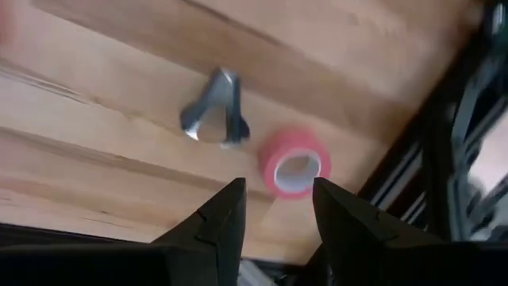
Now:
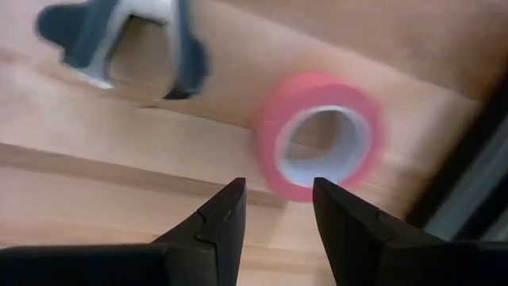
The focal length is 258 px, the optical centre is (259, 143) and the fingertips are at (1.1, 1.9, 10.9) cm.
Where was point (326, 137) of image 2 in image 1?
[300, 165]
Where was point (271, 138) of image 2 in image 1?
[271, 164]
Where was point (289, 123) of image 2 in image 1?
[280, 158]
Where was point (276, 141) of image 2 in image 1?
[275, 166]
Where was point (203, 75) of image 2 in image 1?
[246, 136]
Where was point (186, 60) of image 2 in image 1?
[235, 126]
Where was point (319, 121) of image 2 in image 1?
[296, 156]
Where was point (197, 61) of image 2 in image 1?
[241, 128]
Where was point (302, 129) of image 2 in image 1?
[288, 161]
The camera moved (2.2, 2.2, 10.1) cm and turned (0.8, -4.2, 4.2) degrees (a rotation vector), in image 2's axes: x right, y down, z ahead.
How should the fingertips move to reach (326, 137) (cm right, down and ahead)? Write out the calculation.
In image 1: (300, 165)
Lens distortion: small
With the camera's turn undone = (300, 165) rotated by (-0.8, 4.2, -4.2) degrees = (321, 165)
Parallax in y = 165 - 137 = 28 px
Pixels from centre = 165 - 143 = 22 px
Depth = (focal length · move down - pixels from centre · move ahead) / parallax = (258 · 2.2 - 22 · 10.1) / 28 = (567.6 - 222.2) / 28 = 345.4 / 28 = 12.3 cm
Right of the camera = (x - centre x) · depth / focal length = (326 - 259) · 12.3 / 258 = 3.2 cm
Down from the camera = (y - centre y) · depth / focal length = (137 - 143) · 12.3 / 258 = -0.3 cm
From the fingertips = (right, down, depth) - fingertips = (3.2, -0.3, 12.3) - (1.1, 1.9, 10.9) = (2.1, -2.2, 1.4) cm
Between the fingers? no
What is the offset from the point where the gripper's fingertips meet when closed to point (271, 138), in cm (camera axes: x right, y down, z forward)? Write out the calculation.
In image 1: (271, 164)
Lens distortion: small
With the camera's turn undone = (271, 164) rotated by (-0.8, 4.2, -4.2) degrees = (292, 166)
Parallax in y = 166 - 138 = 28 px
Pixels from centre = 166 - 143 = 23 px
Depth = (focal length · move down - pixels from centre · move ahead) / parallax = (258 · 2.2 - 23 · 10.1) / 28 = (567.6 - 232.3) / 28 = 335.3 / 28 = 12.0 cm
Right of the camera = (x - centre x) · depth / focal length = (271 - 259) · 12.0 / 258 = 0.6 cm
Down from the camera = (y - centre y) · depth / focal length = (138 - 143) · 12.0 / 258 = -0.2 cm
From the fingertips = (right, down, depth) - fingertips = (0.6, -0.2, 12.0) - (1.1, 1.9, 10.9) = (-0.5, -2.1, 1.1) cm
Between the fingers? no
